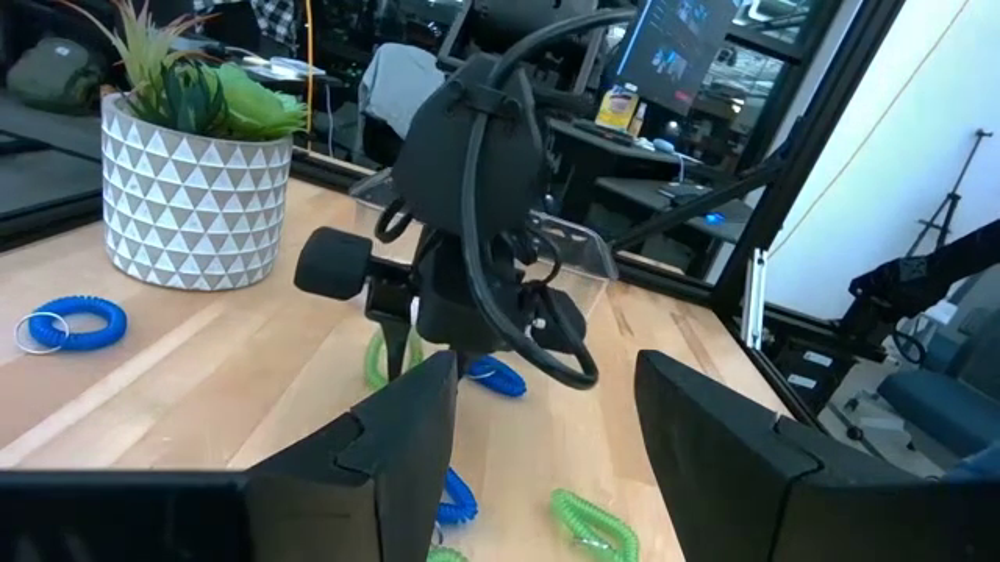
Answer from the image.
How much does the wrist need to advance for the fingertips to be even with the potted plant? Answer in inches. Answer: 11.0
Is the blue coil at (50, 336) within a radius of 10 inches around the gripper fingertips? (yes/no) Answer: No.
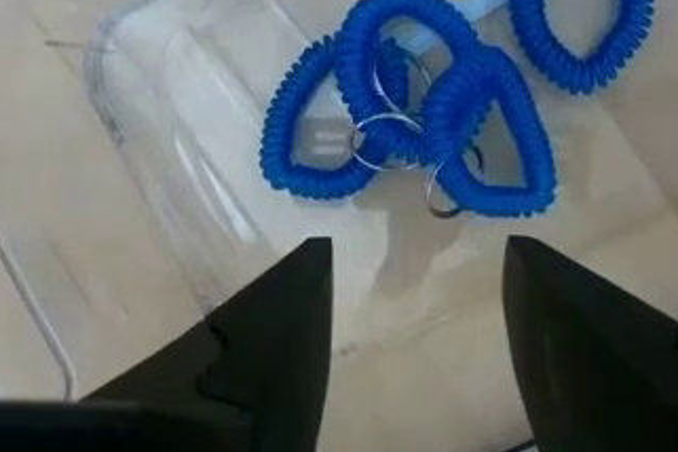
How much does the wrist need to advance for the fingertips to be even with the blue spring keychain at (419, 142)? Answer in inches. Answer: 4.0
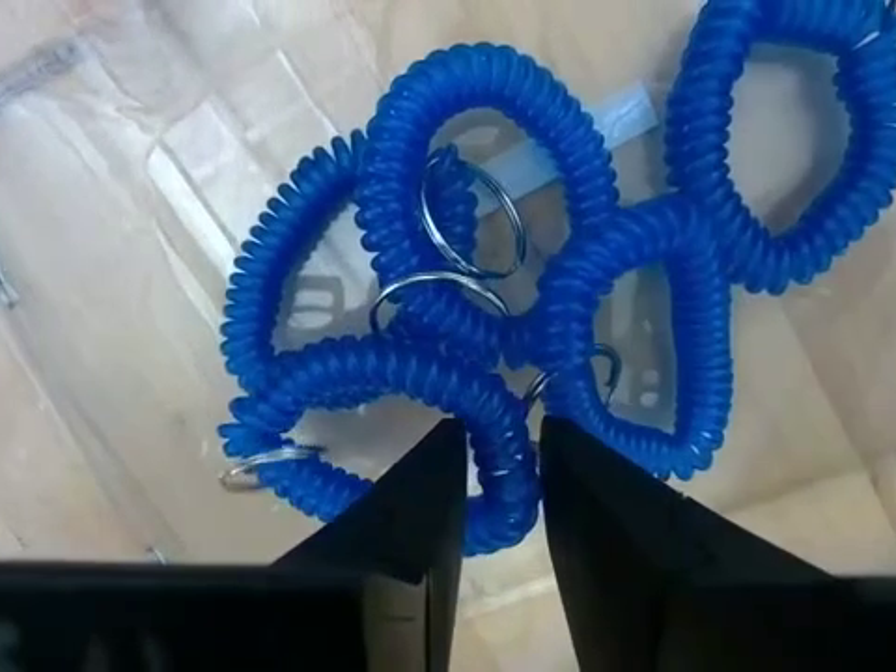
How much does the wrist need to advance for the fingertips to be even with the blue coil at (848, 28)? Answer in inches. Answer: 0.7
